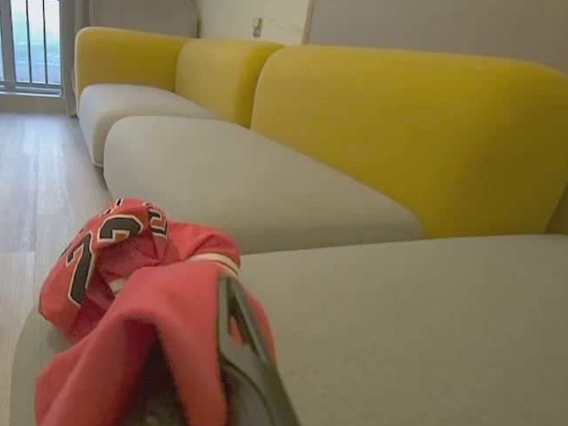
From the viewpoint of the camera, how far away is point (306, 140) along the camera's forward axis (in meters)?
1.508

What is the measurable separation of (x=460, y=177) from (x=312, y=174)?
0.316 meters

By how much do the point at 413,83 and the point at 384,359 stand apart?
846 millimetres

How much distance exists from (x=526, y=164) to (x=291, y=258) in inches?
24.93

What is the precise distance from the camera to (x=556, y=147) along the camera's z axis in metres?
1.008

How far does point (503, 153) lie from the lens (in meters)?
0.980

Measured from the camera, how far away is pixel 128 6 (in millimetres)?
3203

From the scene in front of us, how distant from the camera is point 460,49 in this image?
4.513 feet

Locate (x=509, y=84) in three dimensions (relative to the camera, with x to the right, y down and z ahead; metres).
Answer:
(0.449, -0.259, 0.972)

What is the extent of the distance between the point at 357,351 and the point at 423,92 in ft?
2.649

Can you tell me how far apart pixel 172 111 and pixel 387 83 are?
98.0cm

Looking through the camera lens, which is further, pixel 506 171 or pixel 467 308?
pixel 506 171

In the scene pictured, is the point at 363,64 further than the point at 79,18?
No

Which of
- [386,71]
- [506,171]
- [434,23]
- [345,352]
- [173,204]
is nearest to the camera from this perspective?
[345,352]

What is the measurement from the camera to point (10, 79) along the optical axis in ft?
10.693

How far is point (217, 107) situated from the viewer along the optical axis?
84.10 inches

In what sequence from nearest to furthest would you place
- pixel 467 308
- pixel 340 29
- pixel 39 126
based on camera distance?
pixel 467 308, pixel 340 29, pixel 39 126

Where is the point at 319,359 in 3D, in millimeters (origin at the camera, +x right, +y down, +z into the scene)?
(32, 138, 418)

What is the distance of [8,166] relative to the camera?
1.917m

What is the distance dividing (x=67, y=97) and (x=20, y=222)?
2286mm

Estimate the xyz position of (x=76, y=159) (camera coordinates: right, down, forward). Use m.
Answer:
(-1.098, -0.286, 2.181)

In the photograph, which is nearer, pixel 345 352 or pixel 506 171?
pixel 345 352

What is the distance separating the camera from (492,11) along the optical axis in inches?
50.71
